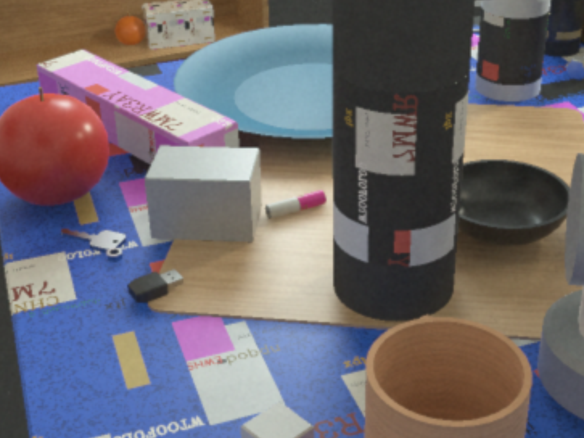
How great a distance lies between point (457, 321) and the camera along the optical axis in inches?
16.50

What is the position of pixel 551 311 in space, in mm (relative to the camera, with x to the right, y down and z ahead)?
(142, 51, 535)

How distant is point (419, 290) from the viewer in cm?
57.5

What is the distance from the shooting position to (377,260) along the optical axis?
564mm

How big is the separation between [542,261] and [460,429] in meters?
0.290

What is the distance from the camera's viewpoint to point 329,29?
3.069 ft

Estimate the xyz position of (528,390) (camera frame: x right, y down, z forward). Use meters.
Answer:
(0.092, 0.067, 0.382)

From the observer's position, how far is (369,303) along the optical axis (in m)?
0.583

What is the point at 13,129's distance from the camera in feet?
2.196

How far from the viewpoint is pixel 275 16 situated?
9.589ft

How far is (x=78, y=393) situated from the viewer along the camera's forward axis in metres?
0.542

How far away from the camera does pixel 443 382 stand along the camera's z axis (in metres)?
0.437

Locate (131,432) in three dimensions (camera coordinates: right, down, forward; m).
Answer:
(-0.084, 0.112, 0.515)
